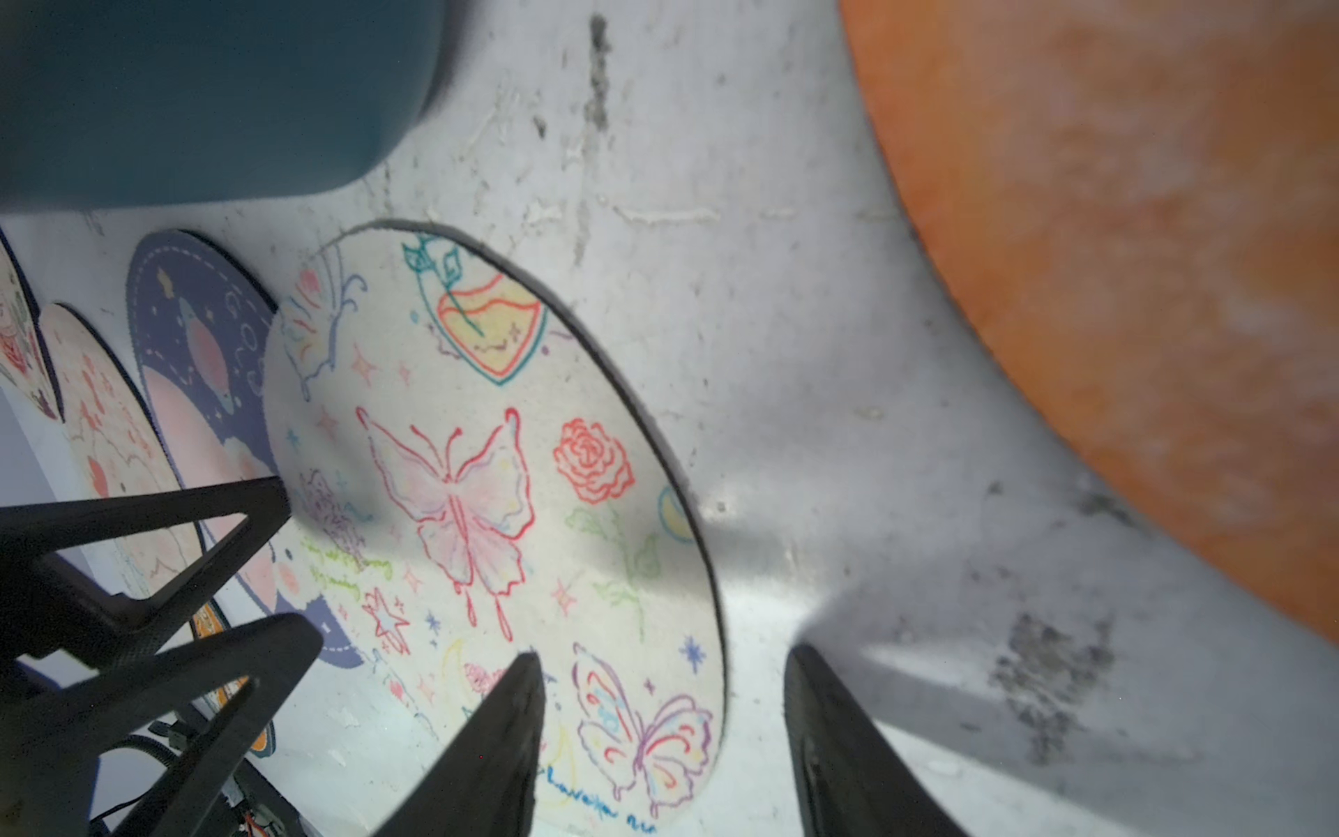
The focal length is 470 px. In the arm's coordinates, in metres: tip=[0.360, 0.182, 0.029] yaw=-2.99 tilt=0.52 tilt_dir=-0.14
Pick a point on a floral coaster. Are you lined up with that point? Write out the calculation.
Floral coaster: at (490, 515)
Going straight down, the gripper lands at: (695, 631)
Error right in the image ~ -0.062 m
Error up in the image ~ 0.011 m
Image right, in the arm's axes = (cos(yaw), sin(yaw)) = (cos(-2.99), sin(-2.99)) = (-0.989, -0.151)
Image up, in the arm's axes = (-sin(yaw), cos(yaw)) = (0.151, -0.989)
Move = error right * image right + error up * image up = -0.062 * (-0.989, -0.151) + 0.011 * (0.151, -0.989) = (0.063, -0.002) m
New position = tip + move = (0.360, 0.182) + (0.063, -0.002) = (0.423, 0.180) m
Length of the move = sqrt(0.063**2 + (-0.002)**2) = 0.063 m
Lined up (within 0.02 m)? 0.063 >= 0.02, so no
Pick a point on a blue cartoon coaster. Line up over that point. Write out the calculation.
Blue cartoon coaster: at (202, 315)
Going straight down, the gripper lands at: (695, 631)
Error right in the image ~ -0.201 m
Error up in the image ~ 0.054 m
Image right, in the arm's axes = (cos(yaw), sin(yaw)) = (cos(-2.99), sin(-2.99)) = (-0.989, -0.151)
Image up, in the arm's axes = (-sin(yaw), cos(yaw)) = (0.151, -0.989)
Move = error right * image right + error up * image up = -0.201 * (-0.989, -0.151) + 0.054 * (0.151, -0.989) = (0.207, -0.023) m
New position = tip + move = (0.360, 0.182) + (0.207, -0.023) = (0.567, 0.159) m
Length of the move = sqrt(0.207**2 + (-0.023)**2) = 0.208 m
Already lined up (within 0.02 m)? 0.208 >= 0.02, so no
